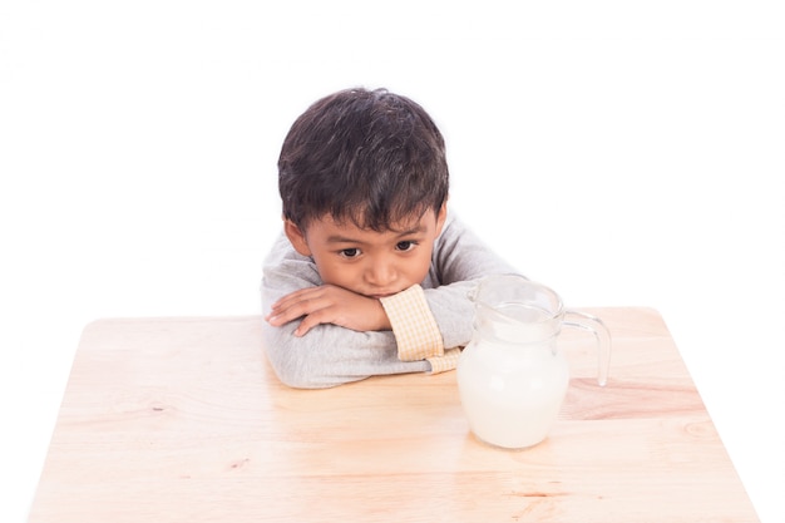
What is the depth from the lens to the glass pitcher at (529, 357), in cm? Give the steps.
Edges: (517, 276), (517, 449)
Physical size across the view ≈ 15.4 cm
Size in pixels = 449 - 276 = 173 px
Focal length ≈ 1790 px
Depth = focal length × physical size / size in pixels = 1790 × 15.4 / 173 = 159.3 cm
